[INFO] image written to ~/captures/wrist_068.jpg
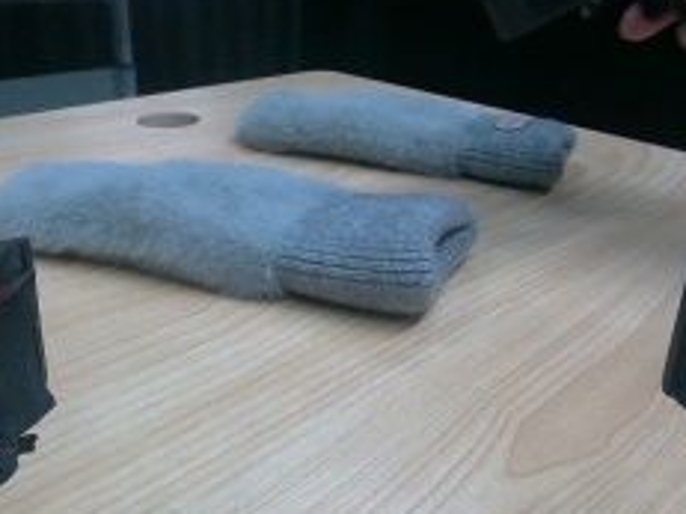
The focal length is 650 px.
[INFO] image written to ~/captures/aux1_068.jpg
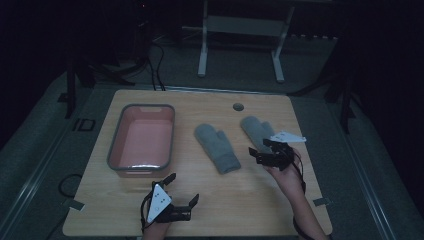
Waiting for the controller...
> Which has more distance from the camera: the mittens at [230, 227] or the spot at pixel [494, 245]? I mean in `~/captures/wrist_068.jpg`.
spot at pixel [494, 245]
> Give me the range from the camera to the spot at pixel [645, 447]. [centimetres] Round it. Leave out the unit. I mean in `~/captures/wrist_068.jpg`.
20
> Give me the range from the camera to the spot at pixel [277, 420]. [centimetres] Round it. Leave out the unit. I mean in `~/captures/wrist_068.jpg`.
20
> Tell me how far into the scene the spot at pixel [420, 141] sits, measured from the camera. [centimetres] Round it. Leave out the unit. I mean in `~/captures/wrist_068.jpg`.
40
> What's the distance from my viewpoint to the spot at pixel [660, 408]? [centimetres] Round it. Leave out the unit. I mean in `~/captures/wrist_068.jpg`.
22
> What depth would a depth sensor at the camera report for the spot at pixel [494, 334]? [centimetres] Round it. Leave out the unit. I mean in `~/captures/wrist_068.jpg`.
25
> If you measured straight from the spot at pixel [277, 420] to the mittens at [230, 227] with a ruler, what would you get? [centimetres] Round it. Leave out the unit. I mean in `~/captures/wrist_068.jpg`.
10
